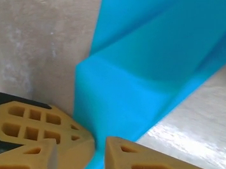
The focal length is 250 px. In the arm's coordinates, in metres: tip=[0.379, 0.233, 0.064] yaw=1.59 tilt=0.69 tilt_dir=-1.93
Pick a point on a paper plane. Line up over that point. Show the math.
Paper plane: at (164, 53)
Spot straight below the gripper: (138, 106)
Offset right in the image ≈ 0.013 m
Offset up in the image ≈ 0.030 m
Image right, in the arm's axes = (cos(yaw), sin(yaw)) = (cos(1.59), sin(1.59)) = (-0.019, 1.000)
Image up, in the arm's axes = (-sin(yaw), cos(yaw)) = (-1.000, -0.019)
Move = offset right * image right + offset up * image up = 0.013 * (-0.019, 1.000) + 0.030 * (-1.000, -0.019) = (-0.030, 0.012) m
Goal = tip + move = (0.379, 0.233) + (-0.030, 0.012) = (0.349, 0.245) m
Distance to move = sqrt((-0.030)^2 + 0.012^2) = 0.032 m
Lined up before the move (within 0.02 m)? 0.032 >= 0.02, so no
